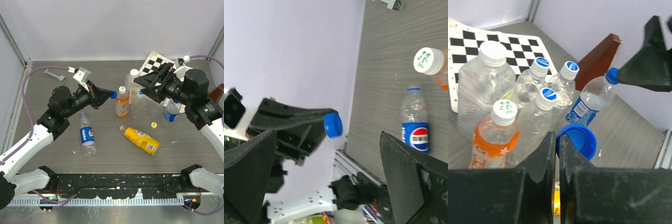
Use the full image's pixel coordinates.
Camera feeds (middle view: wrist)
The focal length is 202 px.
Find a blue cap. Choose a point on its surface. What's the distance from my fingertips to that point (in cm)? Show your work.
Where the fingertips would meet: pixel (326, 135), depth ≈ 14.9 cm
Blue cap: pixel (333, 125), depth ≈ 23.3 cm
Forward = object depth − fingertip depth = 23.3 − 14.9 = 8.4 cm
Right of the fingertips ≈ 0.6 cm
Down from the fingertips ≈ -0.2 cm
Straight-line distance = √(forward² + right² + down²) = √(8.4² + 0.6² + (-0.2)²) = 8.4 cm
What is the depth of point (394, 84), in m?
0.610
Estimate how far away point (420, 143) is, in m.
0.453
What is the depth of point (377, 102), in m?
0.682
